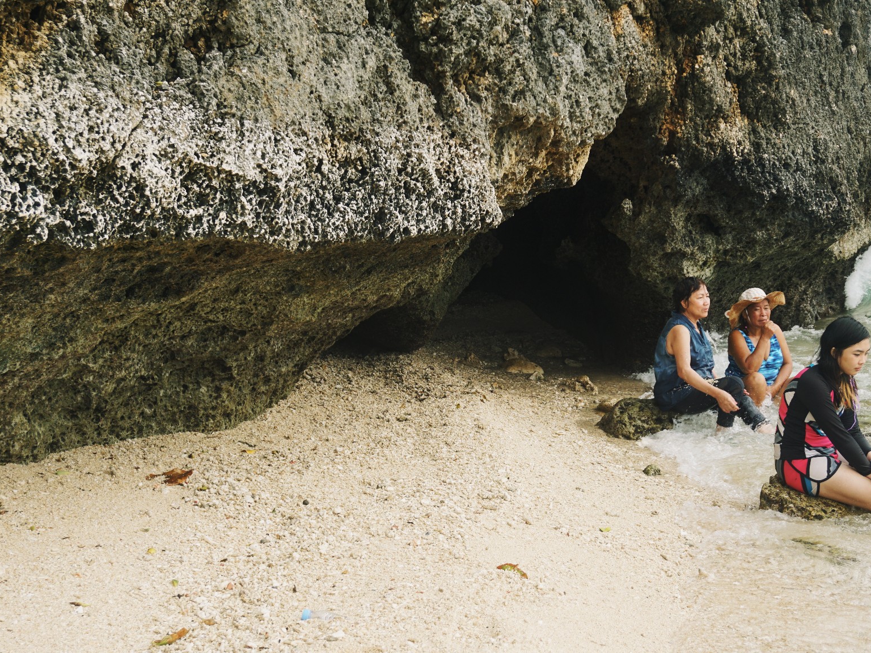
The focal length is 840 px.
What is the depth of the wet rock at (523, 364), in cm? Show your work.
Edges: (503, 355), (540, 380)
Actual span: about 37.4 cm
Apparent span = sqrt((540 - 503)^2 + (380 - 355)^2) = 45 px
Depth = focal length * actual span / apparent span = 840 * 37.4 / 45 = 698.1 cm
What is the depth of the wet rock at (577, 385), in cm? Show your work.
Edges: (561, 383), (597, 387)
Actual span: about 30.2 cm
Apparent span = sqrt((597 - 561)^2 + (387 - 383)^2) = 36 px
Depth = focal length * actual span / apparent span = 840 * 30.2 / 36 = 704.7 cm
